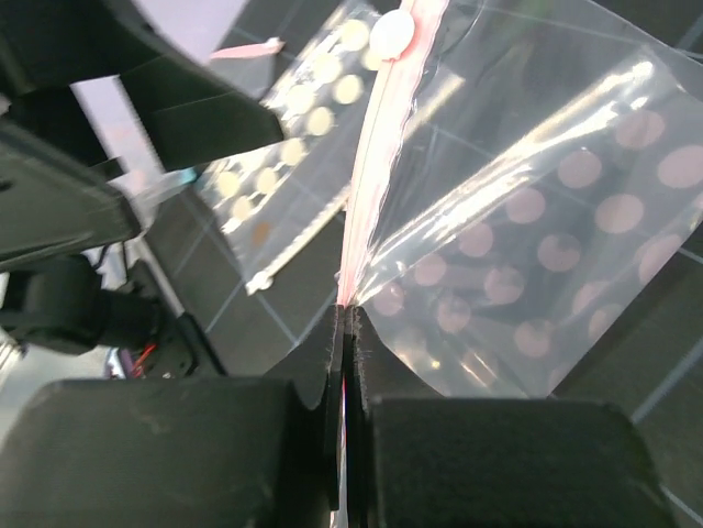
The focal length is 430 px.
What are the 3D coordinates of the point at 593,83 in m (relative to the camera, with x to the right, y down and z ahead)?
(0.162, -0.121, 0.287)

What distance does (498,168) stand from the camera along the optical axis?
30.7cm

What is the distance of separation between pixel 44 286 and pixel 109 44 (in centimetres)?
27.4

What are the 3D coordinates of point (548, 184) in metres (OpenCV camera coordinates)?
(0.131, -0.053, 0.286)

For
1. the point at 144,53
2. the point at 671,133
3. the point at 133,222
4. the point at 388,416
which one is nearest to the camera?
the point at 388,416

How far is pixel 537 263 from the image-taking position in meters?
0.278

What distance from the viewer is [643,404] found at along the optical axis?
22.6 centimetres

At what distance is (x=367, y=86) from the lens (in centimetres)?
40.6

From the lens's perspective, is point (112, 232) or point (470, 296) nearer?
point (112, 232)

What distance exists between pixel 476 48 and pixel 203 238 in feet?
1.114

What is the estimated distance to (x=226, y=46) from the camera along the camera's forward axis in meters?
0.589

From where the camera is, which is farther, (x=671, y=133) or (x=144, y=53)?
(x=671, y=133)

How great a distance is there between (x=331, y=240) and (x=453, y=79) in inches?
6.51

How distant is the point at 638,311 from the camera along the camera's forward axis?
9.37 inches

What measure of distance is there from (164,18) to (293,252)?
1.372ft

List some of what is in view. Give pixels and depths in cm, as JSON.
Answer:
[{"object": "pink strip", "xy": [379, 143], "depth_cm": 14.9}]

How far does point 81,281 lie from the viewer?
0.400 metres

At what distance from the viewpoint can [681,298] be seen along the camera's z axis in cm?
22.9
